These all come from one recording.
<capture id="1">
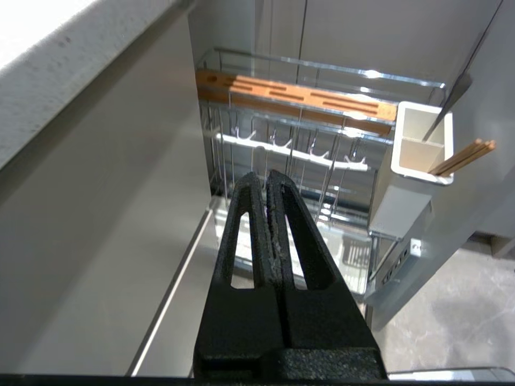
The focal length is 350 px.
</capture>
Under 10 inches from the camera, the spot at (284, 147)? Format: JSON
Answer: {"answer": false}
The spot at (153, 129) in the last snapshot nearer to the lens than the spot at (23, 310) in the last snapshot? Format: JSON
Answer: {"answer": false}
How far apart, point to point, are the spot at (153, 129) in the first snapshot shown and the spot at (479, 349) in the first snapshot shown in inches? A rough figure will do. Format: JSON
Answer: {"answer_in": 38}
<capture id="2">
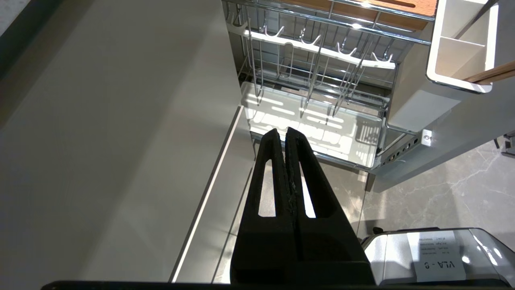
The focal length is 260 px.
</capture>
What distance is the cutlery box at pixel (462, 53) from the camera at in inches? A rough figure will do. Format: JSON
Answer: {"answer_in": 15}
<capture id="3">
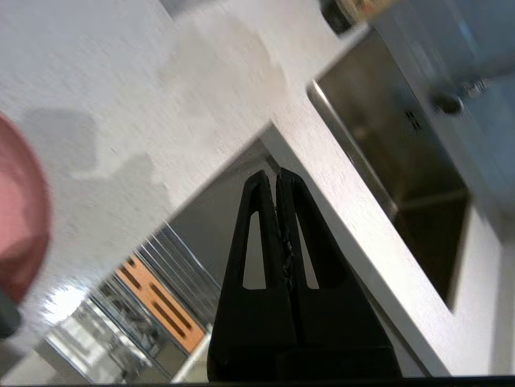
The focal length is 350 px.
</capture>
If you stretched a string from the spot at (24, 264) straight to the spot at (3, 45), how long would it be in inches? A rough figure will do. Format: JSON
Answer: {"answer_in": 8}
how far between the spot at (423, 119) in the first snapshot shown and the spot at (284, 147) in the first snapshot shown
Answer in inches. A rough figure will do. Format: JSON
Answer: {"answer_in": 9}
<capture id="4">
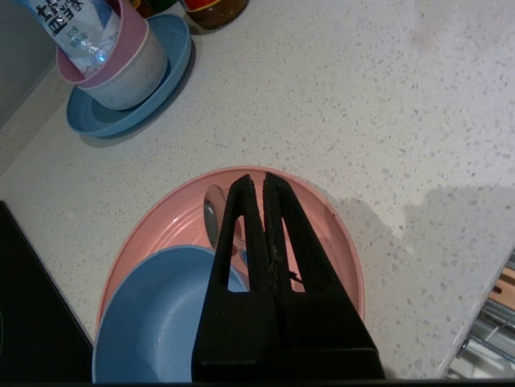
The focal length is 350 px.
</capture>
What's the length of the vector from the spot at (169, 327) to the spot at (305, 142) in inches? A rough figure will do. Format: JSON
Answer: {"answer_in": 7}
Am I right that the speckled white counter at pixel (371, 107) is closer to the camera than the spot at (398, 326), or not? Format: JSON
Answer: {"answer": false}
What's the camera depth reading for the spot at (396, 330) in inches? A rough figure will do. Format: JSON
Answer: {"answer_in": 8}
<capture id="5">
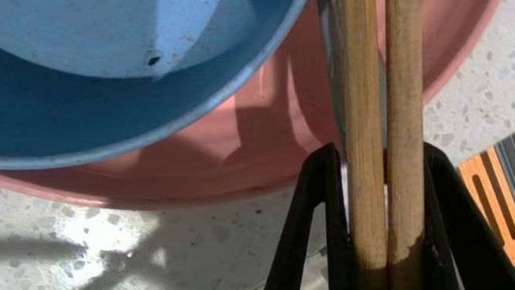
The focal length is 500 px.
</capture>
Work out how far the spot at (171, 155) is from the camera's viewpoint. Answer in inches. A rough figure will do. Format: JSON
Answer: {"answer_in": 6}
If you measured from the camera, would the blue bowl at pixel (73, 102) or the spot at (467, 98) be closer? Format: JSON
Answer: {"answer": "blue bowl at pixel (73, 102)"}
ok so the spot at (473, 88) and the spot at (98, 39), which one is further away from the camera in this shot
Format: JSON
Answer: {"answer": "spot at (473, 88)"}
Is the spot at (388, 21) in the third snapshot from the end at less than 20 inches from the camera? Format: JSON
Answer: {"answer": false}
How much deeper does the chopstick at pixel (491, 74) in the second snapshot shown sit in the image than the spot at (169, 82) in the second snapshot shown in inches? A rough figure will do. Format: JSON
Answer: {"answer_in": 2}
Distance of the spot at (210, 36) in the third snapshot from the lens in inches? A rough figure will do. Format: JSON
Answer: {"answer_in": 18}
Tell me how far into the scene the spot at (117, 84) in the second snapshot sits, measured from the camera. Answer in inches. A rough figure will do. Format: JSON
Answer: {"answer_in": 7}
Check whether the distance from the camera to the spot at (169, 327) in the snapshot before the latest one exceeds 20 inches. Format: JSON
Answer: {"answer": false}
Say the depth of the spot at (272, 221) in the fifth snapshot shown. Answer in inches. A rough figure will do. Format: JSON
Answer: {"answer_in": 7}
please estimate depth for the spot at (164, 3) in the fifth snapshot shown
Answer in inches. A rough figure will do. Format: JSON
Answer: {"answer_in": 6}
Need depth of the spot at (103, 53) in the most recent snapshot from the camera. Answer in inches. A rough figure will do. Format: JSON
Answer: {"answer_in": 6}
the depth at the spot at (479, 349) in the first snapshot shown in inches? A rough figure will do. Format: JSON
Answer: {"answer_in": 36}
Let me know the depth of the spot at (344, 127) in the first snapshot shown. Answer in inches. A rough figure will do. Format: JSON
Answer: {"answer_in": 24}
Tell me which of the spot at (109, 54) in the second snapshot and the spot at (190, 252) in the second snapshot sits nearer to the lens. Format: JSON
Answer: {"answer": "spot at (109, 54) in the second snapshot"}
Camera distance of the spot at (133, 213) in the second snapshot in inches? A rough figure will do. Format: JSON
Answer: {"answer_in": 10}
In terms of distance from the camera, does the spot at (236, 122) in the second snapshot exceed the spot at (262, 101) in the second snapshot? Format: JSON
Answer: {"answer": false}
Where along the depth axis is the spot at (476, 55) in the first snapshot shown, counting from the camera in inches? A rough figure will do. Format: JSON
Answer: {"answer_in": 26}
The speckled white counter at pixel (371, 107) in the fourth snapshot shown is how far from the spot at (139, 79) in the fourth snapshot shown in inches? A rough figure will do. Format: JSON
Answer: {"answer_in": 11}
